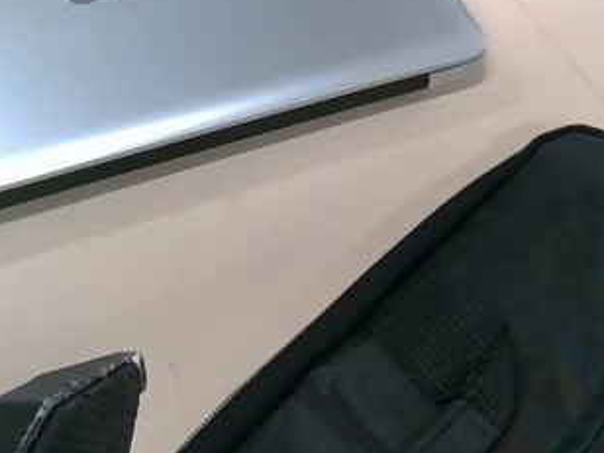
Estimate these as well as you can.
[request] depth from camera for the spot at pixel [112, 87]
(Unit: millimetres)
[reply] 330 millimetres
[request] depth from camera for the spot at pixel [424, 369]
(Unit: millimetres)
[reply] 248 millimetres
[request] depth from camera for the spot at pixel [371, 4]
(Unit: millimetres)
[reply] 361 millimetres
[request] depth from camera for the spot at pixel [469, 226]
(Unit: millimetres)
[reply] 276 millimetres
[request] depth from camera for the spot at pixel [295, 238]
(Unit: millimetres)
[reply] 295 millimetres
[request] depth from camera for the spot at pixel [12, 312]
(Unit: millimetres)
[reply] 275 millimetres
